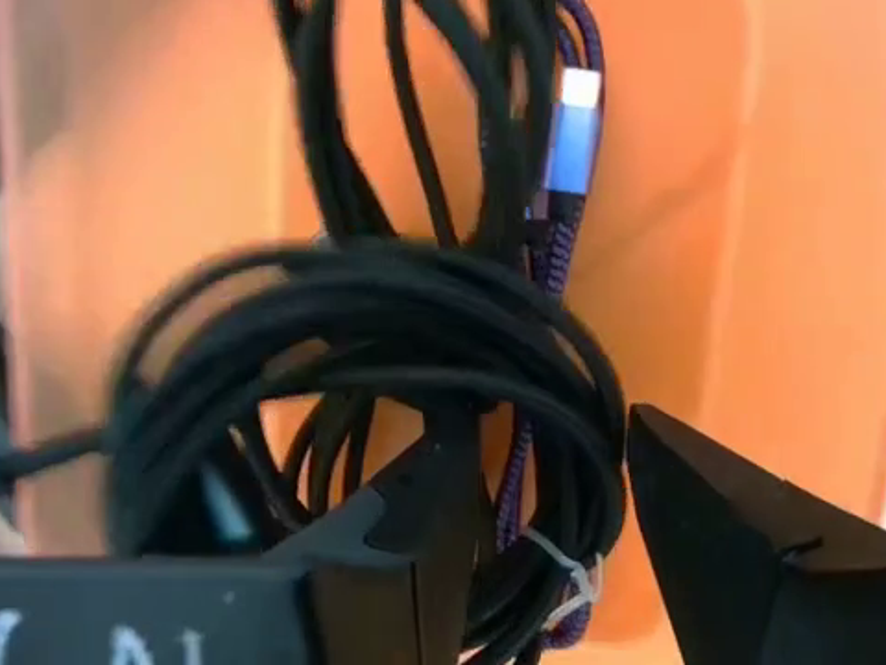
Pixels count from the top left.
Give the horizontal offset in the image from the fingertips to the bin seen at x=829, y=220.
A) 64 mm to the left B) 64 mm to the right
B)

Needed: the hand-frame displacement taking the fingertips to the loose coil seen at x=349, y=314.
A) 35 mm to the left, then 26 mm up, then 4 mm back B) 35 mm to the left, then 26 mm down, then 4 mm back C) 35 mm to the right, then 26 mm down, then 4 mm back D) 35 mm to the right, then 26 mm up, then 4 mm back
A)

In the camera on the hand, the bin seen at x=829, y=220 is how much up or down from the gripper center line?
A) 34 mm up B) 34 mm down
A)

